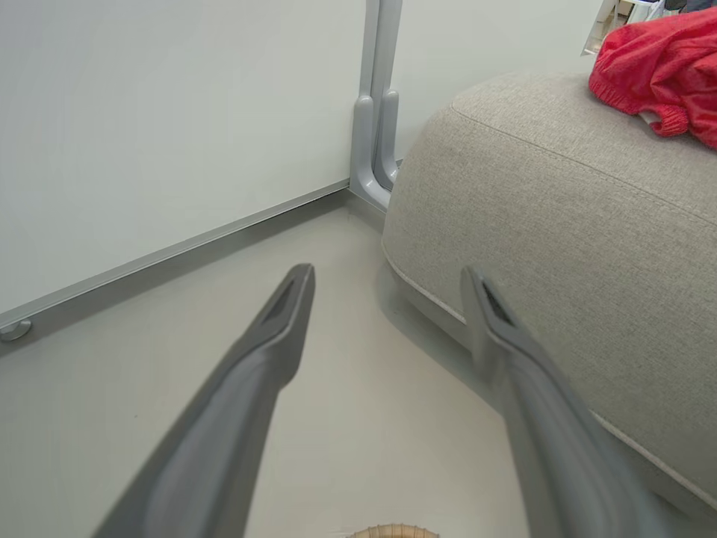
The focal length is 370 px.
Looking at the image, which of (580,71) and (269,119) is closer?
(580,71)

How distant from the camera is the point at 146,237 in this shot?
1.618 ft

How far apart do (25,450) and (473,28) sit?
3.157 ft

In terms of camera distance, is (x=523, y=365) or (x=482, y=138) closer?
(x=523, y=365)

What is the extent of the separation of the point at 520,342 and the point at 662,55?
358mm

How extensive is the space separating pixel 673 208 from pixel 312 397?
422 mm

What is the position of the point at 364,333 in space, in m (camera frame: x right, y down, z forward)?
(0.010, 0.095, 0.547)

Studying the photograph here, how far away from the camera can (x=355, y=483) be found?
0.403 m

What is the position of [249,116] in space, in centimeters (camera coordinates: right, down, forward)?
(-14.8, -20.9, 49.6)

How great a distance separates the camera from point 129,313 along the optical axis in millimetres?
530

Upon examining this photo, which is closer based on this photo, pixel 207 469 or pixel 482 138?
pixel 207 469

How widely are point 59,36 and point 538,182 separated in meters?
0.451

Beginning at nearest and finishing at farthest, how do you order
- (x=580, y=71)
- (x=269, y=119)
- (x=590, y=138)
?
1. (x=590, y=138)
2. (x=580, y=71)
3. (x=269, y=119)

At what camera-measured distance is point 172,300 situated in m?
0.554

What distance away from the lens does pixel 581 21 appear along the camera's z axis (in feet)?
3.280

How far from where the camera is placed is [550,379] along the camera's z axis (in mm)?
71

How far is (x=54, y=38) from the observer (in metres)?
0.317

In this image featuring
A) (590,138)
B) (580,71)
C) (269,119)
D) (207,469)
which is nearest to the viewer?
(207,469)

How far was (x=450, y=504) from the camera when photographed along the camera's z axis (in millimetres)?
395

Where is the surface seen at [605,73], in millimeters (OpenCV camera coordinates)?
(239, -189, 326)

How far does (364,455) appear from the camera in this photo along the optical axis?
0.425 meters

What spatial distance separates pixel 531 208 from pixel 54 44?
1.496 ft

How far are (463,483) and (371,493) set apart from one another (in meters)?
0.106
